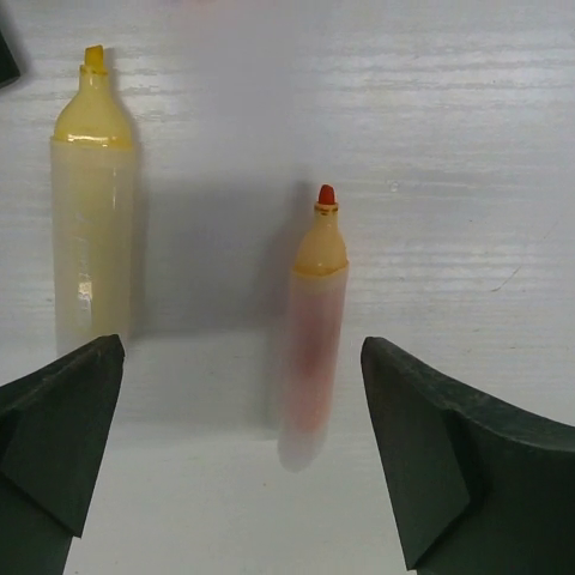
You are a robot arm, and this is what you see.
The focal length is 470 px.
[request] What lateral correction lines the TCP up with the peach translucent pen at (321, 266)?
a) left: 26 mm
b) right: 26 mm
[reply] b)
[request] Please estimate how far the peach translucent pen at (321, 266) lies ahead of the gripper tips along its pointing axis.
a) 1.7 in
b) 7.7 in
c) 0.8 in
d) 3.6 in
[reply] c)
